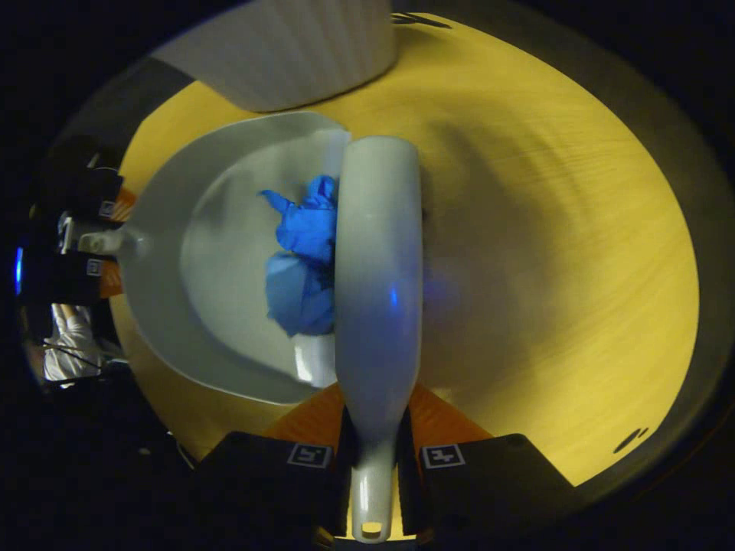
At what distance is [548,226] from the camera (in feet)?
0.419

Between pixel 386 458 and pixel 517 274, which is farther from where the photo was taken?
pixel 517 274

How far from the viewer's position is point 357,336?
0.091 m

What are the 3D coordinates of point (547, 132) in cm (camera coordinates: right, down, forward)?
(14.8, -13.8, 12.6)

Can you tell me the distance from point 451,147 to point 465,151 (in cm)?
1.1

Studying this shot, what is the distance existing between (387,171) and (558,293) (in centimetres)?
13.7

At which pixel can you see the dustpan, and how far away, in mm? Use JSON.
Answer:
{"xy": [218, 253], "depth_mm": 165}

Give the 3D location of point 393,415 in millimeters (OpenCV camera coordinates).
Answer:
(11, 68, 88)

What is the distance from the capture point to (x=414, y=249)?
0.098 metres

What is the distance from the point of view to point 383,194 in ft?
0.313

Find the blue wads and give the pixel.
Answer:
[303,268]

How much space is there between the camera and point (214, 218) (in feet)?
0.546

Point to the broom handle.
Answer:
[372, 498]

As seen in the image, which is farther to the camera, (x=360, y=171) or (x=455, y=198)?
(x=455, y=198)

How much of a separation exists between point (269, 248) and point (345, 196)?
8.2cm

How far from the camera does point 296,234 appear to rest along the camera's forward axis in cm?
12.5

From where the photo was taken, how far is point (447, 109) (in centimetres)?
14.3

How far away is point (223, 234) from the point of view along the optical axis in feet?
0.539

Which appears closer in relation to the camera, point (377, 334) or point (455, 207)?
point (377, 334)

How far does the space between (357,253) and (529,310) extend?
0.385ft
